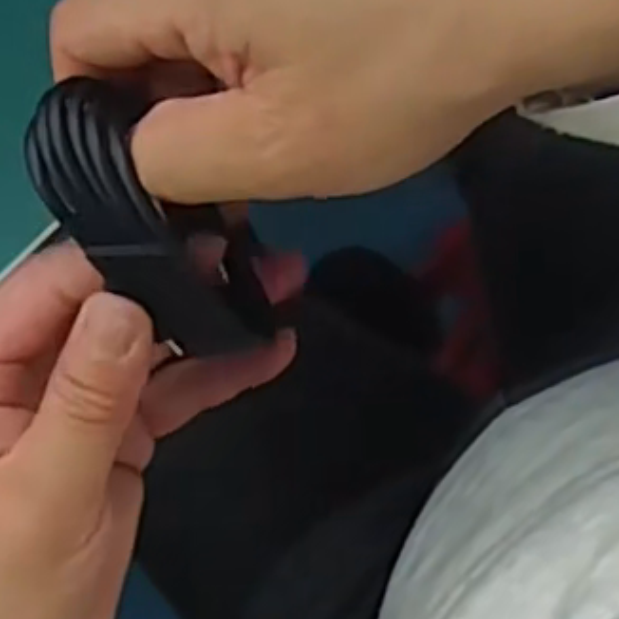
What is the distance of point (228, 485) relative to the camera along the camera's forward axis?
465 millimetres

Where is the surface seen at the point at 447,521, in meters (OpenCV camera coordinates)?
(0.051, 0.079, 0.393)

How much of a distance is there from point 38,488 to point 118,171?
7.4 cm

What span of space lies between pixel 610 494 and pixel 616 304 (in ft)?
0.70

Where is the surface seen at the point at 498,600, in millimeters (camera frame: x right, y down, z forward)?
(53, 82, 296)

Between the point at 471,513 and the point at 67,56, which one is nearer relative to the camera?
the point at 67,56

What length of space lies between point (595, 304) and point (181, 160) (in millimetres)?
321

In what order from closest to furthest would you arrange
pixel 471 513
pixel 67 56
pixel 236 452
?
pixel 67 56 → pixel 471 513 → pixel 236 452

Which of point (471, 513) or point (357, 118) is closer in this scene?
point (357, 118)

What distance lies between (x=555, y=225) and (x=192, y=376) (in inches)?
10.56

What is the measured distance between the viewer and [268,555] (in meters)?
0.46

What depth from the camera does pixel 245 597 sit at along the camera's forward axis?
0.47 metres

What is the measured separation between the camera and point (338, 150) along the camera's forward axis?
8.62 inches

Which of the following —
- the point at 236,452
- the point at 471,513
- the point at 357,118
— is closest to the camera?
the point at 357,118

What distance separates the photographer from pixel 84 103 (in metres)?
0.24

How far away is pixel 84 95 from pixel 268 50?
48 mm

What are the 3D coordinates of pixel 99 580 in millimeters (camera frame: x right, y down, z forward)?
(-54, 69, 277)

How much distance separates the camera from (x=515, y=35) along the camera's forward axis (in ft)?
0.71

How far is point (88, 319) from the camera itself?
250 mm

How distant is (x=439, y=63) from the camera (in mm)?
215

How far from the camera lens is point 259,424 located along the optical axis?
459mm

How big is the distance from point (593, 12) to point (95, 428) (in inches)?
5.71

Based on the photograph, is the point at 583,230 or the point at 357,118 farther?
the point at 583,230
